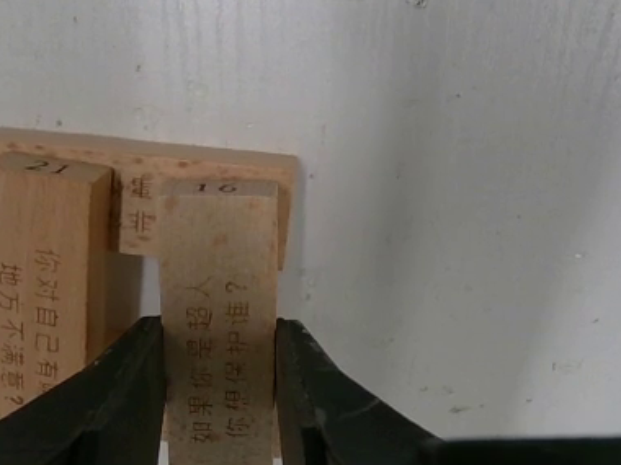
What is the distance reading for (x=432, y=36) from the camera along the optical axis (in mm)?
143

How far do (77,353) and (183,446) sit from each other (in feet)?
0.11

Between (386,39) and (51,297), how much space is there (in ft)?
0.30

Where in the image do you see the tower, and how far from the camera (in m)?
(133, 168), 0.140 m

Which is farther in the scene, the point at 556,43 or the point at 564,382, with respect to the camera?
the point at 564,382

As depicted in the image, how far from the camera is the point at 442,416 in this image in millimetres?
175

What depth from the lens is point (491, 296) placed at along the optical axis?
6.41 inches

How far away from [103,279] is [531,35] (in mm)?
108

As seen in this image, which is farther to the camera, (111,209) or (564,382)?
(564,382)

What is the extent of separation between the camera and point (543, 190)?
15.4cm

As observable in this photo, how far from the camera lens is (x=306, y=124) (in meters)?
0.15

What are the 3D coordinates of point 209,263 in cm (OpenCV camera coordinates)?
(-2.1, 0.6, 13.1)

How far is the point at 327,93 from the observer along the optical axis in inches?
5.81

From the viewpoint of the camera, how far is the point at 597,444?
0.04 m

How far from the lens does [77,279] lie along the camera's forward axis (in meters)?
0.13

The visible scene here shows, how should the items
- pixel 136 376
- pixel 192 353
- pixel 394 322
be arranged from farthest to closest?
pixel 394 322 > pixel 192 353 > pixel 136 376

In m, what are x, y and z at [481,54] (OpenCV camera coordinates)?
(0.036, -0.038, 0.144)

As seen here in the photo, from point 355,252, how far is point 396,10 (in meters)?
0.06
